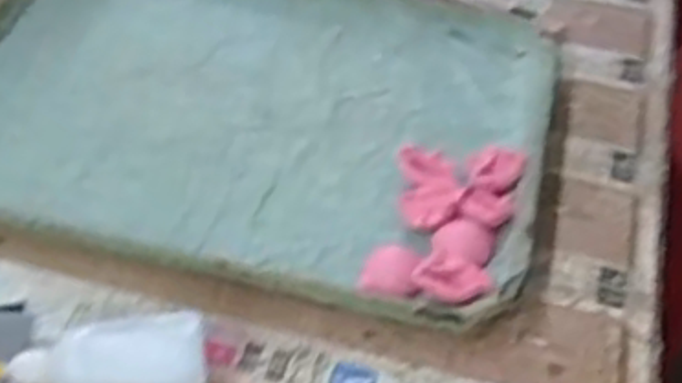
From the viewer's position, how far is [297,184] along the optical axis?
54.5 cm

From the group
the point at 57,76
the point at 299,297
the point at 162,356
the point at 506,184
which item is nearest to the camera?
the point at 162,356

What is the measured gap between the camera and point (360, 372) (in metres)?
0.467

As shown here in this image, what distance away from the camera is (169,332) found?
0.444 m

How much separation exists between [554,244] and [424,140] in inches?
3.83

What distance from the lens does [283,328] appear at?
48.2cm

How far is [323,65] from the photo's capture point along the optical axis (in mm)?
628

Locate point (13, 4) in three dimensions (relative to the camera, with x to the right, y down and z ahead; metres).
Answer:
(-0.209, -0.120, 0.651)

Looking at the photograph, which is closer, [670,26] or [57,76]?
[57,76]

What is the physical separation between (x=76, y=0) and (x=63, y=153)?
0.147 metres

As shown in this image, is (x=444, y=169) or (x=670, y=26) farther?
(x=670, y=26)

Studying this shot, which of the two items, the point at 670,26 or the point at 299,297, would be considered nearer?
the point at 299,297

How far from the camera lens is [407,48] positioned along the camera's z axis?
0.649 m

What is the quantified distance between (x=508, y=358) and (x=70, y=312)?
206 mm

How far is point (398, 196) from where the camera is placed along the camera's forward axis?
544mm

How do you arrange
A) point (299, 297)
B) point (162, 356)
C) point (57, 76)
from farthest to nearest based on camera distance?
point (57, 76) → point (299, 297) → point (162, 356)

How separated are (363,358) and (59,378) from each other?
137 mm

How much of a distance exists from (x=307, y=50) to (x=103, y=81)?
0.125 meters

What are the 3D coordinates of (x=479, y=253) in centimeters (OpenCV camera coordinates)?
(6.6, 3.0, 50.7)

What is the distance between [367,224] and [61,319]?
16.2 centimetres

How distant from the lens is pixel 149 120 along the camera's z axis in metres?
0.585

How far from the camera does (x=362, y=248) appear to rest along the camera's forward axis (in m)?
0.519

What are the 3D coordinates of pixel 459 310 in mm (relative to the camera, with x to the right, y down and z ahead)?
(53, 54, 475)
